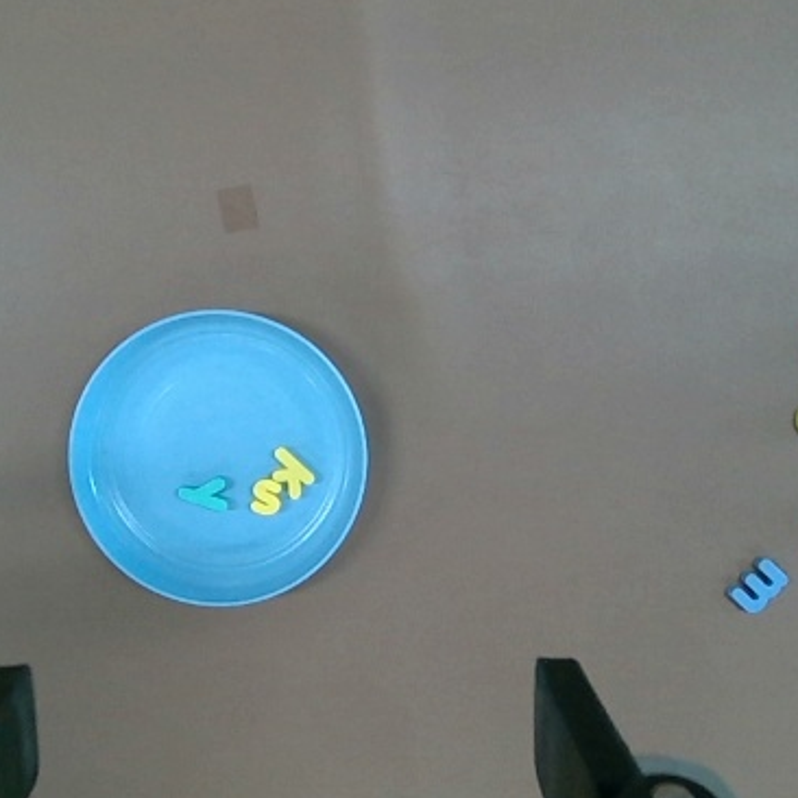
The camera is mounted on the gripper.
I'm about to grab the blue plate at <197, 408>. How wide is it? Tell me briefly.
19.7 cm, roughly.
